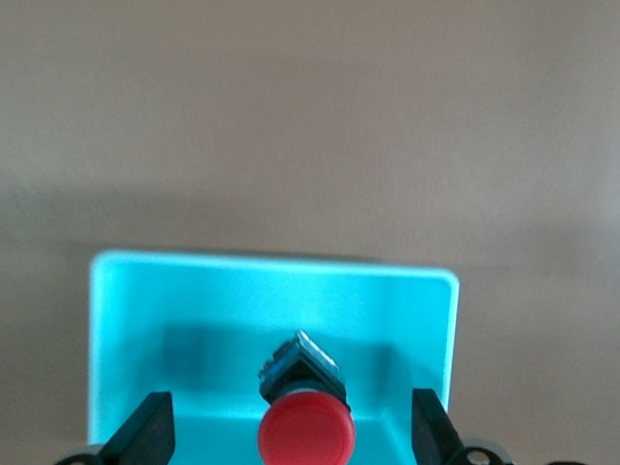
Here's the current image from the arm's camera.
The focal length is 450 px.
Are the camera and the cyan box at (273, 300) separated by more than 40 cm? Write 1 for yes and 0 for no.
Answer:
0
Work out how far the cyan box at (273, 300) is from the red button at (305, 439). Give it in centimeters. Round it.
Answer:
9 cm
Depth check: which is nearer the camera, the surface at (478, 409) or the red button at (305, 439)?
Answer:
The red button at (305, 439)
What's the z-distance of the surface at (432, 414) from the camera in centimeters? Round it.
Answer:
13 cm
